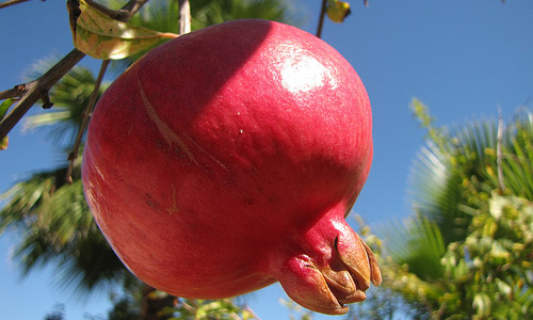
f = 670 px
the pomegranate calyx at (330, 270) width across = 30 millimetres
the red pomegranate at (237, 166) - width = 91 millimetres
